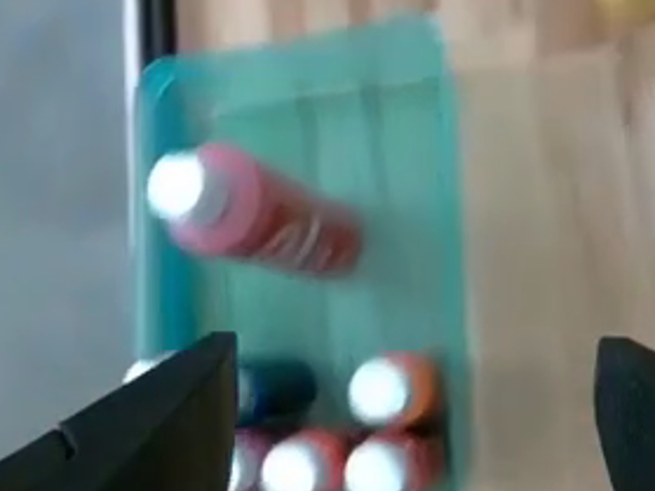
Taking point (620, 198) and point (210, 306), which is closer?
point (620, 198)

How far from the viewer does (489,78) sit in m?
0.438

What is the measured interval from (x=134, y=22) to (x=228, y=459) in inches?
18.81

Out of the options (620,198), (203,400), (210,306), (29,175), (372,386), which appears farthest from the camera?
(29,175)

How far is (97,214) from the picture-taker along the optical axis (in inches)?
62.48

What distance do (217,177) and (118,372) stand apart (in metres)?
1.275

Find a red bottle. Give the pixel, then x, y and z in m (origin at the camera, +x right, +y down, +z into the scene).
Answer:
(254,214), at (-0.031, -0.013, 0.333)

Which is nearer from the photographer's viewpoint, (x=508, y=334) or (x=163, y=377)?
(x=163, y=377)

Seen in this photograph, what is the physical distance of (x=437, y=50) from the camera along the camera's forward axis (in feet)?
1.318

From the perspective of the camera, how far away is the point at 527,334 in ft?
1.349

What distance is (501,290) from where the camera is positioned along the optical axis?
41.9 cm

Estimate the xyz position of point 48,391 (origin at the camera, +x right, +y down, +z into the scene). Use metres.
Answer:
(-0.571, 0.299, 1.572)

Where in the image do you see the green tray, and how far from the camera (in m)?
[419, 109], 0.453 m

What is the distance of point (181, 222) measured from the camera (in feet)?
1.066

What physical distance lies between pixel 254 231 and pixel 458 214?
145mm

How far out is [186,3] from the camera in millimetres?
529

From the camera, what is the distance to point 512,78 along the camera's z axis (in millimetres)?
433

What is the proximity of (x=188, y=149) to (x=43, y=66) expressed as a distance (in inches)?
53.66

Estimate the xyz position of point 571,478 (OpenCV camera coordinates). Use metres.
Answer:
(0.128, 0.122, 0.392)
